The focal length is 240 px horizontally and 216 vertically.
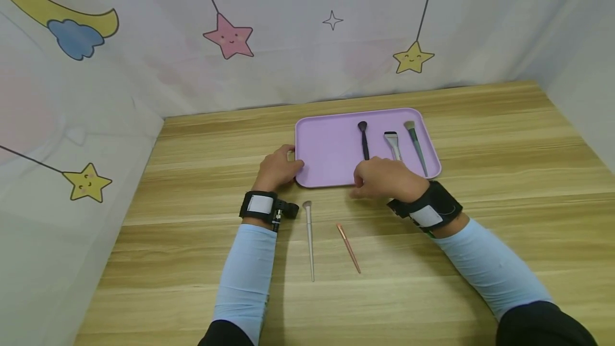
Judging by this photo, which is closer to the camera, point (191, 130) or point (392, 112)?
point (392, 112)

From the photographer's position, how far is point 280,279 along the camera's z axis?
41.8 cm

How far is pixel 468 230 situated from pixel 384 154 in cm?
24.9

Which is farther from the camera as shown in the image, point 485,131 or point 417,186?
point 485,131

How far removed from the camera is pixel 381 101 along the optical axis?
611 mm

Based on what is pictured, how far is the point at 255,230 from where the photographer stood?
0.394 meters

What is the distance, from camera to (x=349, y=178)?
501mm

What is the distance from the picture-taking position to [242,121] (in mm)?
644

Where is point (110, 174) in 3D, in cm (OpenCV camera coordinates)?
(-43.5, 0.4, 51.0)

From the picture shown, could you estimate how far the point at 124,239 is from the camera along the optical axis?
19.35 inches

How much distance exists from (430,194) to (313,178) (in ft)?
0.803

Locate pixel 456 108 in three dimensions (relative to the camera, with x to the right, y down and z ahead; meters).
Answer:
(0.349, -0.172, 0.567)

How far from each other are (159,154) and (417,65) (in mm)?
690

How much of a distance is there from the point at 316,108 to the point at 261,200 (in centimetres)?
35.8

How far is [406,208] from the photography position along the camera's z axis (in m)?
0.339

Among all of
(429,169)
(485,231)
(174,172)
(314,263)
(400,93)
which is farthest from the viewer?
(400,93)

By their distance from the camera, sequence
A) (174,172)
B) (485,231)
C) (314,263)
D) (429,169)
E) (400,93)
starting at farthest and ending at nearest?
1. (400,93)
2. (174,172)
3. (429,169)
4. (314,263)
5. (485,231)

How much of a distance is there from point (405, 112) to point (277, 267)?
48.4 cm

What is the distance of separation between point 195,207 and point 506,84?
840mm

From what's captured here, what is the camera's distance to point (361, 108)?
0.598m

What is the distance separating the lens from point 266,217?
1.336 ft

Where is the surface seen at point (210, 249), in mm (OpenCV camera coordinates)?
(-196, 165, 456)

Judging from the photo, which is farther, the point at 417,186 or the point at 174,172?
the point at 174,172
